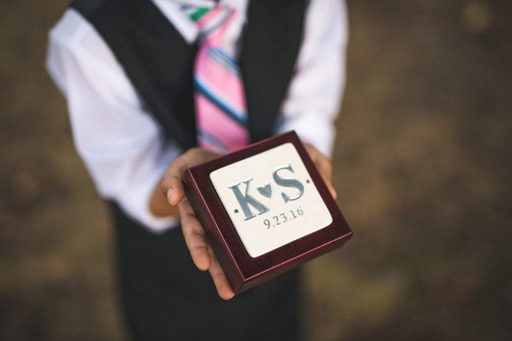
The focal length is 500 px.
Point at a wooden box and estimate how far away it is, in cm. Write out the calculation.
Position in the image: (264, 210)
Edges: (186, 176), (344, 242)
Apparent size = √((344 − 186)² + (242 − 176)²) = 171 px
Actual size ≈ 14.2 cm
Depth = focal length × actual size ÷ apparent size = 500 × 14.2 ÷ 171 = 41.5 cm
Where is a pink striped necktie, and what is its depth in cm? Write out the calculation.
Position in the image: (217, 86)
Edges: (209, 9), (224, 152)
Apparent size = √((224 − 209)² + (152 − 9)²) = 144 px
Actual size ≈ 16.3 cm
Depth = focal length × actual size ÷ apparent size = 500 × 16.3 ÷ 144 = 56.6 cm
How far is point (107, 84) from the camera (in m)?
0.52
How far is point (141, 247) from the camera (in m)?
0.68
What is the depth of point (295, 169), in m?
0.43
